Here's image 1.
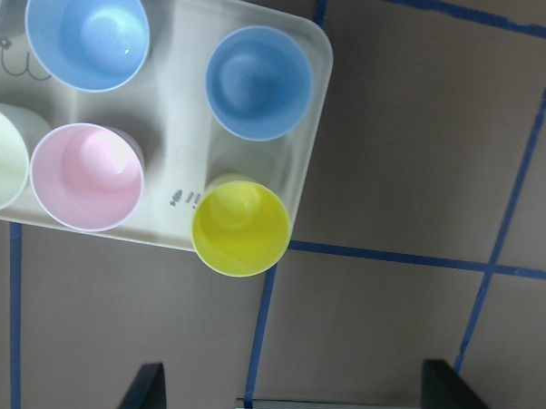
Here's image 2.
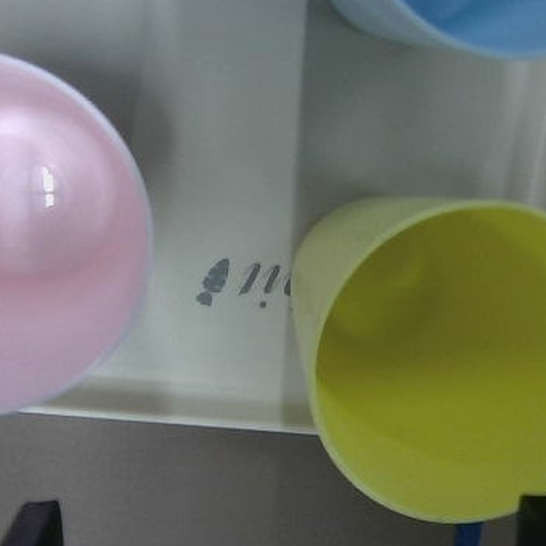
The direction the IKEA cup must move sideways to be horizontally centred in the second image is left.
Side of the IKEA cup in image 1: left.
